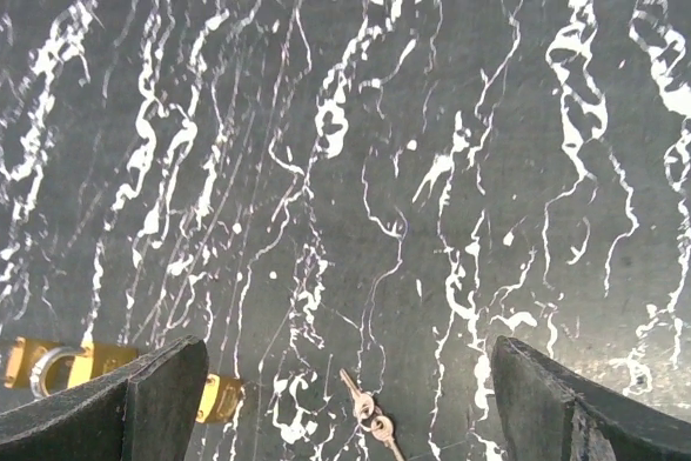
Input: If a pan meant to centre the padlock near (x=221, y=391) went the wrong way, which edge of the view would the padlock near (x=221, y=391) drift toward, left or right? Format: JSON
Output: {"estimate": "left"}
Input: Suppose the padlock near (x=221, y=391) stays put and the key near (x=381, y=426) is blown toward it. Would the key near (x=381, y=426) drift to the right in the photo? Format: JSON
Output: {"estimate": "no"}
